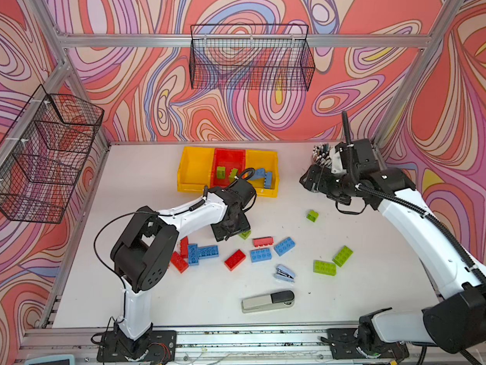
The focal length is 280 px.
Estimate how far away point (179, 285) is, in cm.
86.9
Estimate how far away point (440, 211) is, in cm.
91.2
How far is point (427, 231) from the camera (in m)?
0.472
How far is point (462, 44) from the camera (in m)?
0.833
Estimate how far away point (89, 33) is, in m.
0.925
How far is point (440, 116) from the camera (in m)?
0.901
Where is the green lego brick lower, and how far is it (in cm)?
(327, 268), 86.8 cm
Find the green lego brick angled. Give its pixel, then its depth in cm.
(344, 254), 89.6 cm
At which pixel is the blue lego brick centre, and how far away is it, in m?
(261, 254), 0.899 m
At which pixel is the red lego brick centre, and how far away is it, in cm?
(237, 258), 89.4 cm
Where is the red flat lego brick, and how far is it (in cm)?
(260, 241), 94.1 cm
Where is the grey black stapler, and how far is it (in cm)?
(284, 298), 78.0 cm
